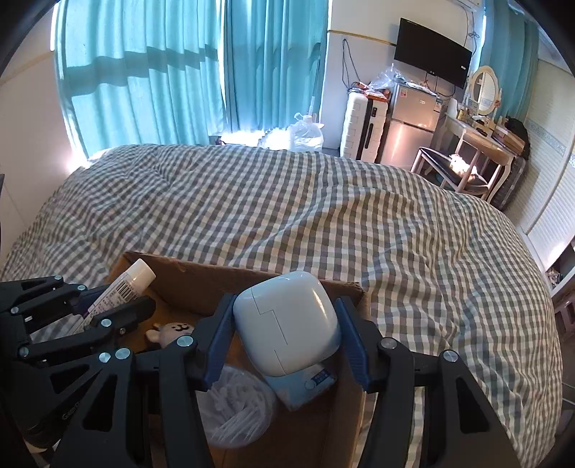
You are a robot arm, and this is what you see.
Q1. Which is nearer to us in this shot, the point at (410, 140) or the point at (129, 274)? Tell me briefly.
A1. It's the point at (129, 274).

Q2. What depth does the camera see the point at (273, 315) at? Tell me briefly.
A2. Roughly 3.9 inches from the viewpoint.

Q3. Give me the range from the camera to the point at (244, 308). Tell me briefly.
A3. That's 3.9 inches.

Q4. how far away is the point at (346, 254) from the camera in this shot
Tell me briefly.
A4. About 11.5 inches.

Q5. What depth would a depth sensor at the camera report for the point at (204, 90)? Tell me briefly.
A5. The camera is 55.6 inches from the point at (204, 90).

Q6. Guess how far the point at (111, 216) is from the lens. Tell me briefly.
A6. The depth is 12.0 inches.

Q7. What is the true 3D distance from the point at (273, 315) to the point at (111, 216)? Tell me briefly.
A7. They're about 15.0 inches apart.

